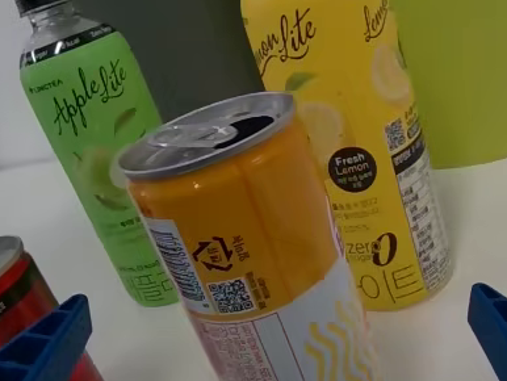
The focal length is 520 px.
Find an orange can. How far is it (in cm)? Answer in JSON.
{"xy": [273, 298], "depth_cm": 13.4}
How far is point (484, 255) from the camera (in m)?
0.266
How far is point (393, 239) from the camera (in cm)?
23.2
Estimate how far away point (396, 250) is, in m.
0.234
